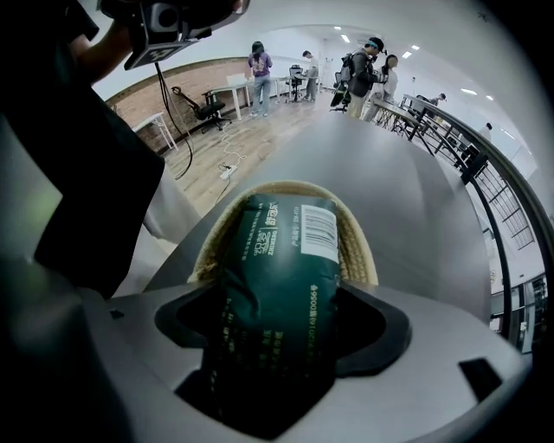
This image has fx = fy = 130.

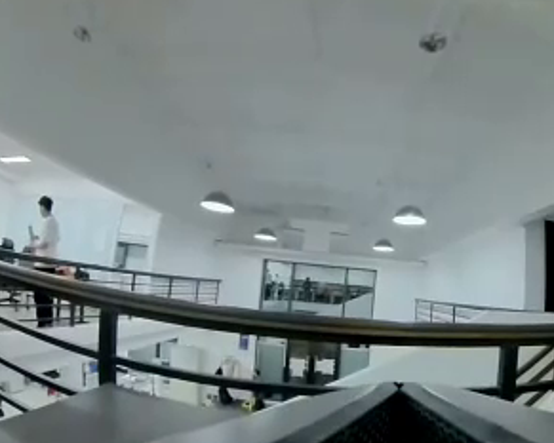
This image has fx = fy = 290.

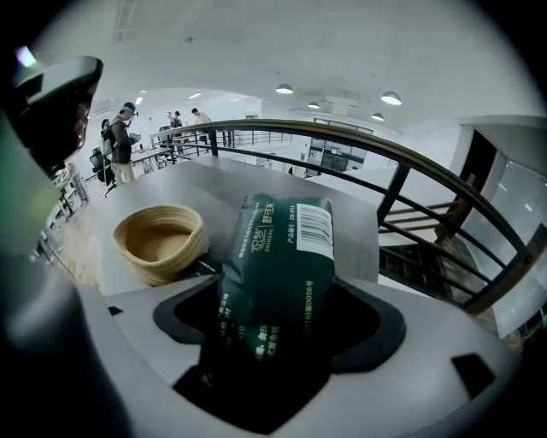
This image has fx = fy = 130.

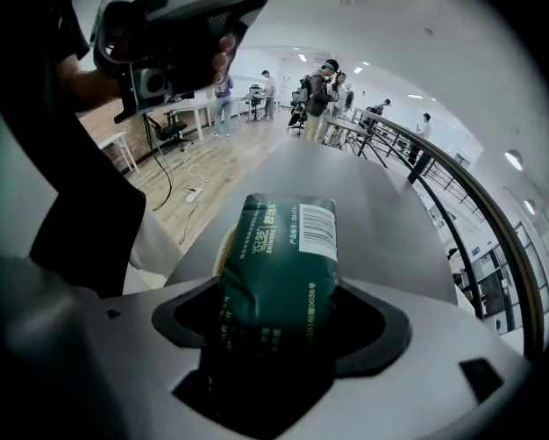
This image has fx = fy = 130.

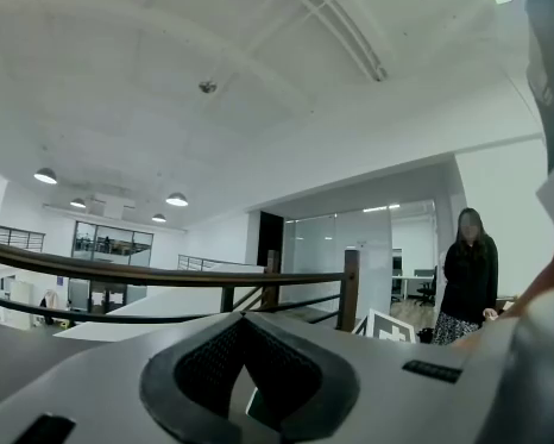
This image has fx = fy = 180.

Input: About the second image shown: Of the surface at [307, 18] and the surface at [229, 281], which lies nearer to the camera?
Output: The surface at [307, 18].
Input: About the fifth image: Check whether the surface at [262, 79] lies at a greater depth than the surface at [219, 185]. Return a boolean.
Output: False
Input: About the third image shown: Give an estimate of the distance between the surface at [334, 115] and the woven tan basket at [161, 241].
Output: 7.278 m.
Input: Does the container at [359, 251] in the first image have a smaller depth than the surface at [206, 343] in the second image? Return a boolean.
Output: True
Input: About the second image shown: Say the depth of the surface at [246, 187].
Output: 7.155 m.
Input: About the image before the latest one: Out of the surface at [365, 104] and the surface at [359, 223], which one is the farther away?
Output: The surface at [365, 104].
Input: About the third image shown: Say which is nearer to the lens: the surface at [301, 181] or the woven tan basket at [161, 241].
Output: The woven tan basket at [161, 241].
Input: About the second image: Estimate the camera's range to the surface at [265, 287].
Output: 7.493 m.
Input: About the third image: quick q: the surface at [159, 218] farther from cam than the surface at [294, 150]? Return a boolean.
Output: False
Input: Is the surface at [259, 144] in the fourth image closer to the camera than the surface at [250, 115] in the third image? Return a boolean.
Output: True
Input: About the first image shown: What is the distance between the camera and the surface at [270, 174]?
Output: 0.281 m.
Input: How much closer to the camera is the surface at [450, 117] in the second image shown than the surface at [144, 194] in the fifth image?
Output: 2.121 m.
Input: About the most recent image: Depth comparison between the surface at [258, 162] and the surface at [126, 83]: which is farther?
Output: The surface at [258, 162].
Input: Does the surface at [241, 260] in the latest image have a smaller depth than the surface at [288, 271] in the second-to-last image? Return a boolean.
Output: False
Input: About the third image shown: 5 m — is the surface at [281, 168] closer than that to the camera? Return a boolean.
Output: False
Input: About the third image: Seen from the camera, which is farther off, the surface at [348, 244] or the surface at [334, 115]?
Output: The surface at [334, 115].
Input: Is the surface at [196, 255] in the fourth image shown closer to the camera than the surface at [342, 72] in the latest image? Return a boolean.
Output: True
